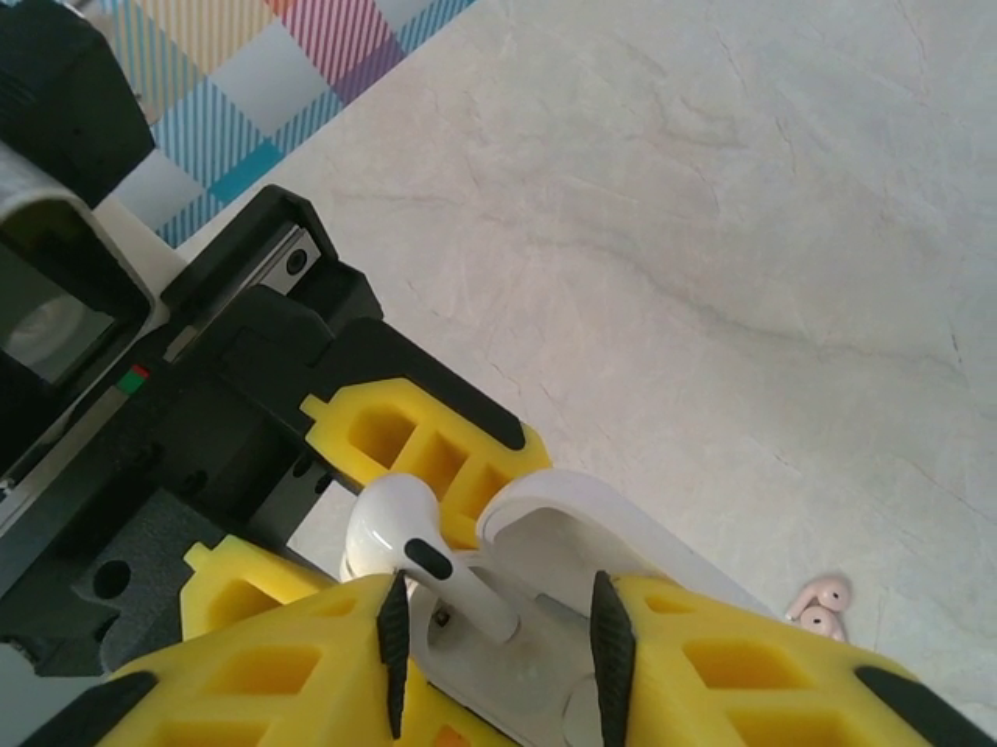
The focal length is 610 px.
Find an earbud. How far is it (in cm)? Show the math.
Pixel: (829, 592)
Endpoints: (795, 601), (850, 591)
Apparent size = √((850 − 795)² + (601 − 591)²) = 56 px
Real size ≈ 2.7 cm
Distance from the camera = focal length × real size / apparent size = 610 × 2.7 / 56 = 29.4 cm
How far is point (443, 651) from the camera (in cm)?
10.2
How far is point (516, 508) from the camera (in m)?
0.089
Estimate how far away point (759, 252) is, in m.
0.401
